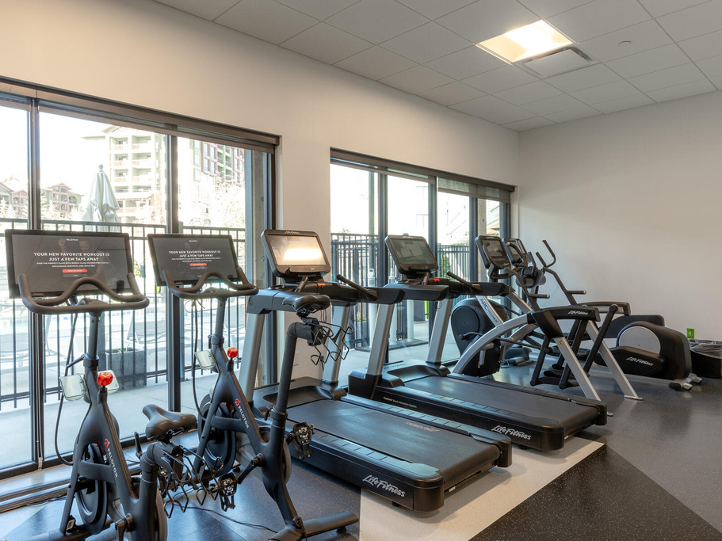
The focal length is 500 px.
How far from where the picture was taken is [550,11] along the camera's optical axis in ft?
12.0

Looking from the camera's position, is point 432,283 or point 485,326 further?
point 485,326

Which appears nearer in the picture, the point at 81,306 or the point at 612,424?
the point at 81,306

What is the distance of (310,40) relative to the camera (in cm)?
413

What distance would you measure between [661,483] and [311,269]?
237cm

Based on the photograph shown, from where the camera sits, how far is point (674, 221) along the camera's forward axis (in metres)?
5.74

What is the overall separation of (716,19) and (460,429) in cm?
365

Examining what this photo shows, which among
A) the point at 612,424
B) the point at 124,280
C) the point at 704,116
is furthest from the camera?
the point at 704,116

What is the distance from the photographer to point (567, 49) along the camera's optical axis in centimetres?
435

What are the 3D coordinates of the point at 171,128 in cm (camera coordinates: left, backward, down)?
(136, -364, -102)

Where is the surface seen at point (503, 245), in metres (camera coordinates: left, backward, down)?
(-1.48, -5.20, -0.26)

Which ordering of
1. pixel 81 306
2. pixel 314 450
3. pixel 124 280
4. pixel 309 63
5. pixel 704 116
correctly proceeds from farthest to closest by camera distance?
pixel 704 116 > pixel 309 63 > pixel 314 450 > pixel 124 280 > pixel 81 306

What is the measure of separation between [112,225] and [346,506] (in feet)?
7.81

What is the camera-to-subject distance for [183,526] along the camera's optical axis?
2.39 m

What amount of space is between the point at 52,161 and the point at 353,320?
3.17 m

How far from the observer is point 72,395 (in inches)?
108

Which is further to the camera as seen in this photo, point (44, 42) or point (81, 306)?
point (44, 42)

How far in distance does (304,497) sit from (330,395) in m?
1.09

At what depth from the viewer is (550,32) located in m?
4.16

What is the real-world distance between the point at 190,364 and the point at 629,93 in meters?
5.29

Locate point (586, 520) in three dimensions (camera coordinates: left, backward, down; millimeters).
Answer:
(-1082, -2400, 1199)

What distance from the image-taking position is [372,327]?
560cm

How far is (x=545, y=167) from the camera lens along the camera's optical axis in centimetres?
686
